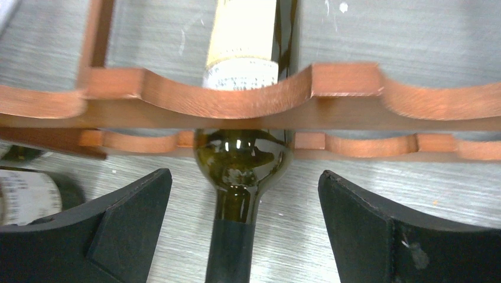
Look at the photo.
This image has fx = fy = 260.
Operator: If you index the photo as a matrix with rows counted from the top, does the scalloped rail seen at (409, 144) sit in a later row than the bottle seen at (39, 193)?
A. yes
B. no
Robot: B.
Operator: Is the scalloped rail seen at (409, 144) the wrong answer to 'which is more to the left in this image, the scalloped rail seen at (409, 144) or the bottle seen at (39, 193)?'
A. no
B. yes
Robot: B.
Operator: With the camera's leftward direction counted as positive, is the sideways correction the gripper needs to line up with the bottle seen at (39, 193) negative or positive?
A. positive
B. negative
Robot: A.
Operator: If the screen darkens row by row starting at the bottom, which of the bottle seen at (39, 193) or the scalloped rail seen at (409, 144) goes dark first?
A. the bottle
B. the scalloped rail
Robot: A.
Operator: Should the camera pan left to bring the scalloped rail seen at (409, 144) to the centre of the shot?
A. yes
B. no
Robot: B.
